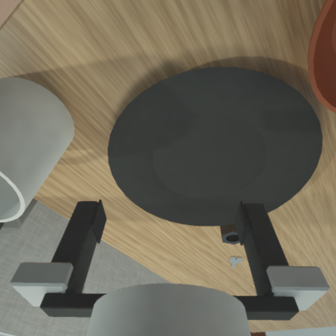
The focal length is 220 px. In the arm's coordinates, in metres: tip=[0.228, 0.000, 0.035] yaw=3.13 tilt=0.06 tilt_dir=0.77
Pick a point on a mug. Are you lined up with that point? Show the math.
Mug: at (9, 145)
Going straight down, the gripper lands at: (176, 130)
Error right in the picture ≈ -0.109 m
Error up in the picture ≈ 0.028 m (as if seen from straight overhead; perspective puts the point's pixel below the landing spot)
Picture right, in the arm's axes = (cos(yaw), sin(yaw)) = (cos(3.13), sin(3.13)) = (-1.000, 0.012)
Picture up, in the arm's axes = (-sin(yaw), cos(yaw)) = (-0.012, -1.000)
Move = error right * picture right + error up * picture up = -0.109 * (-1.000, 0.012) + 0.028 * (-0.012, -1.000) = (0.109, -0.029) m
Target = tip + move = (0.228, 0.000) + (0.109, -0.029) = (0.337, -0.029) m
Length of the move = sqrt(0.109^2 + (-0.029)^2) = 0.113 m
Lined up (within 0.02 m)? 0.113 >= 0.02, so no
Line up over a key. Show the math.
Key: at (234, 260)
Going straight down, the gripper lands at: (176, 130)
Error right in the picture ≈ 0.111 m
Error up in the picture ≈ -0.270 m
Picture right, in the arm's axes = (cos(yaw), sin(yaw)) = (cos(3.13), sin(3.13)) = (-1.000, 0.012)
Picture up, in the arm's axes = (-sin(yaw), cos(yaw)) = (-0.012, -1.000)
Move = error right * picture right + error up * picture up = 0.111 * (-1.000, 0.012) + (-0.270) * (-0.012, -1.000) = (-0.108, 0.271) m
Target = tip + move = (0.228, 0.000) + (-0.108, 0.271) = (0.120, 0.271) m
Length of the move = sqrt((-0.108)^2 + 0.271^2) = 0.292 m
Already lined up (within 0.02 m)? 0.292 >= 0.02, so no
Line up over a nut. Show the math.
Nut: at (229, 231)
Going straight down, the gripper lands at: (176, 130)
Error right in the picture ≈ 0.079 m
Error up in the picture ≈ -0.156 m
Picture right, in the arm's axes = (cos(yaw), sin(yaw)) = (cos(3.13), sin(3.13)) = (-1.000, 0.012)
Picture up, in the arm's axes = (-sin(yaw), cos(yaw)) = (-0.012, -1.000)
Move = error right * picture right + error up * picture up = 0.079 * (-1.000, 0.012) + (-0.156) * (-0.012, -1.000) = (-0.077, 0.157) m
Target = tip + move = (0.228, 0.000) + (-0.077, 0.157) = (0.151, 0.157) m
Length of the move = sqrt((-0.077)^2 + 0.157^2) = 0.175 m
Already lined up (within 0.02 m)? 0.175 >= 0.02, so no
